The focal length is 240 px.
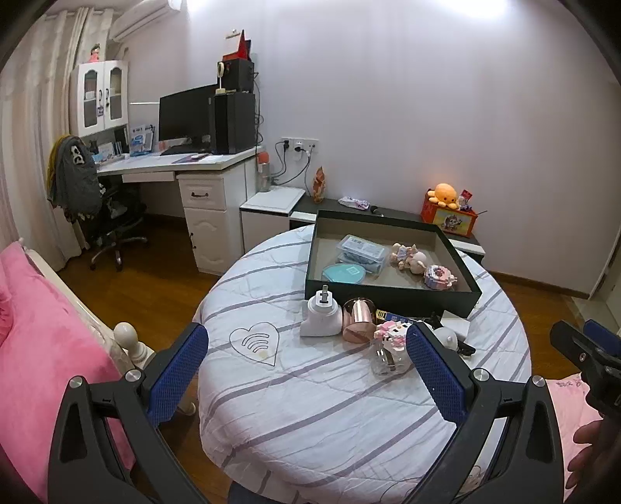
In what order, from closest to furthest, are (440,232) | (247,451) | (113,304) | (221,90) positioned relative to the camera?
(247,451)
(440,232)
(221,90)
(113,304)

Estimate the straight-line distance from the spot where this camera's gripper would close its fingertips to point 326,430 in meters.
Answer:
0.157

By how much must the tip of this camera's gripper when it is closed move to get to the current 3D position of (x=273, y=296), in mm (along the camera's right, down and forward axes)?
(-47, 27, 226)

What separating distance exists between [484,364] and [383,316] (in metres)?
0.177

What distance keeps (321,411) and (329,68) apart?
157.4cm

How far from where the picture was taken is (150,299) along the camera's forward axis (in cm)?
122.8

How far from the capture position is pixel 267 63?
3.767 ft

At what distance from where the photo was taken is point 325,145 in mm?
1396

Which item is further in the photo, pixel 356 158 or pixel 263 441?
pixel 356 158

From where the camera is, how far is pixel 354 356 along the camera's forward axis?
273mm

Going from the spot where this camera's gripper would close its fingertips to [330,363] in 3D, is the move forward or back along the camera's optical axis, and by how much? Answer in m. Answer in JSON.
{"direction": "forward", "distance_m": 0.135}

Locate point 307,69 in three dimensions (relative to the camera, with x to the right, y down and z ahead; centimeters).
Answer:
(1.3, -113.6, 113.8)

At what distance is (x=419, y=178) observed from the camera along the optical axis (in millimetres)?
1354

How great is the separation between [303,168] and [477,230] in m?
1.332

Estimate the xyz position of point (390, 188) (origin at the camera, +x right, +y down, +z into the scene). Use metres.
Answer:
(0.552, -0.436, 1.440)

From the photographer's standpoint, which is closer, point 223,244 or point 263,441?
point 263,441

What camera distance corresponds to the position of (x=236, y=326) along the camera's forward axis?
0.993ft

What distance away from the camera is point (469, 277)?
13.23 inches

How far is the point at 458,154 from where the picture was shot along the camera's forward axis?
1.196 meters

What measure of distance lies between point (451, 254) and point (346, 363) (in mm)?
306

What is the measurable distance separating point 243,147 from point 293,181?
430mm

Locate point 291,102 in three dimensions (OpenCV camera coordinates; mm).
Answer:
(-86, -962, 1278)

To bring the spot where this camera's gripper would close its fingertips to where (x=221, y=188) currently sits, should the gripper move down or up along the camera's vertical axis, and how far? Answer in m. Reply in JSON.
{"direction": "up", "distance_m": 0.371}

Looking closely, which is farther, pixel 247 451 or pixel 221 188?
pixel 221 188

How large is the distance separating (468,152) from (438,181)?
30.3cm

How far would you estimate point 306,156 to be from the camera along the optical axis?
1.455 metres

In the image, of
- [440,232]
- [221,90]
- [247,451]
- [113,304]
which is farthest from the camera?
[113,304]
